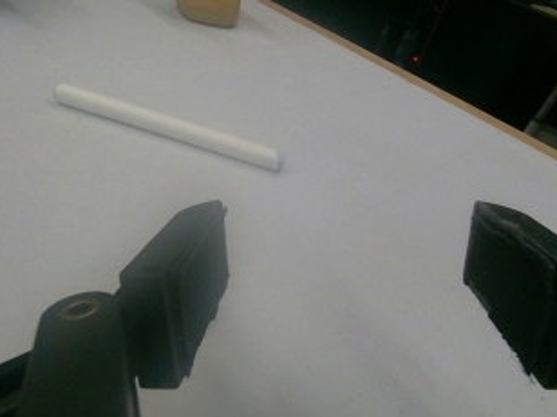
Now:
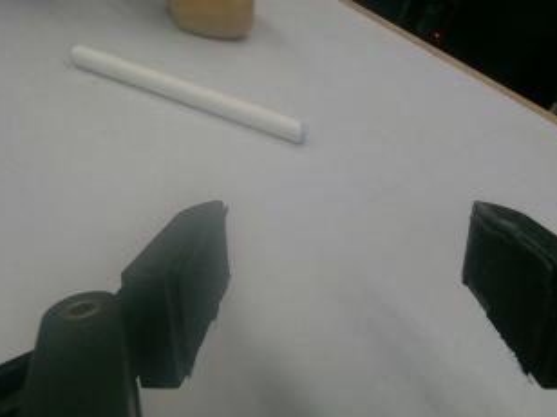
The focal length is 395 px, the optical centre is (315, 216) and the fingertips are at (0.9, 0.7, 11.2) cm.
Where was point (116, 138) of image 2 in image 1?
[99, 170]
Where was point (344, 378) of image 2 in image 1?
[334, 387]
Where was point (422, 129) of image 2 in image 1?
[398, 152]
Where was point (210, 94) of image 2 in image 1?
[189, 127]
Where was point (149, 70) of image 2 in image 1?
[130, 106]
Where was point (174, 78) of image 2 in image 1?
[154, 113]
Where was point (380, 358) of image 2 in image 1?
[370, 368]
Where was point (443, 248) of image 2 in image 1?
[427, 263]
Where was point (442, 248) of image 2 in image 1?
[425, 263]
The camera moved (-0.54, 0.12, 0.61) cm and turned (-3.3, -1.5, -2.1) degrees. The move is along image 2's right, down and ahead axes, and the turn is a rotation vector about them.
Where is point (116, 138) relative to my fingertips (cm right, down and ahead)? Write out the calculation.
Same point in image 1: (99, 170)
Lens distortion: small
With the camera's turn undone = (99, 170) rotated by (3.3, 1.5, 2.1) degrees = (113, 140)
Parallax in x = 113 − 116 = -3 px, too small to triangulate
Depth by eye ≈ 19.6 cm
Right of the camera = (x − centre x) × depth ÷ focal length = (116 − 315) × 19.6 ÷ 395 = -9.9 cm
Down from the camera = (y − centre y) × depth ÷ focal length = (138 − 216) × 19.6 ÷ 395 = -3.9 cm
Offset = (right, down, depth) − fingertips = (-9.9, -3.9, 19.6) − (0.9, 0.7, 11.2) = (-10.8, -4.6, 8.4) cm
Between the fingers? no
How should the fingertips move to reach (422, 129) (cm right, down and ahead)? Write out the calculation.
Same point in image 1: (398, 152)
Lens distortion: small
With the camera's turn undone = (398, 152) rotated by (3.3, 1.5, 2.1) degrees = (413, 131)
Parallax in x = 413 − 422 = -9 px, too small to triangulate
Depth by eye ≈ 29.8 cm
Right of the camera = (x − centre x) × depth ÷ focal length = (422 − 315) × 29.8 ÷ 395 = 8.1 cm
Down from the camera = (y − centre y) × depth ÷ focal length = (129 − 216) × 29.8 ÷ 395 = -6.6 cm
Offset = (right, down, depth) − fingertips = (8.1, -6.6, 29.8) − (0.9, 0.7, 11.2) = (7.2, -7.3, 18.6) cm
Between the fingers? no
